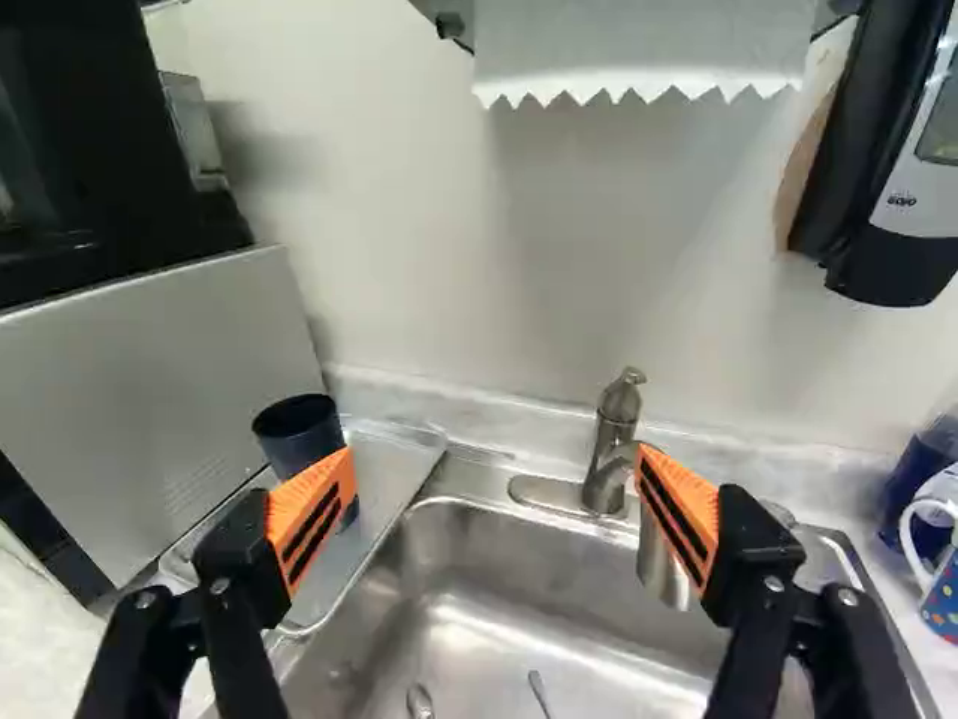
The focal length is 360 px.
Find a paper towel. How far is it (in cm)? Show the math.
Location: (636, 45)
Endpoints: (475, 54), (806, 54)
Span in pixels = 806 - 475 = 331 px
True span ≈ 19.7 cm
Distance from the camera = focal length · true span / span in pixels = 360 · 19.7 / 331 = 21.4 cm
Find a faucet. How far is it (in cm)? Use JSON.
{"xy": [614, 427], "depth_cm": 41.2}
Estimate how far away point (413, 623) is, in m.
0.538
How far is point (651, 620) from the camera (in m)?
0.479
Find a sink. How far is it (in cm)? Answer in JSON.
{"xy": [494, 613], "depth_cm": 55.5}
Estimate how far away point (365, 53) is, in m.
0.414
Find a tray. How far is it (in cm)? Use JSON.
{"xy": [394, 465], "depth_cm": 56.4}
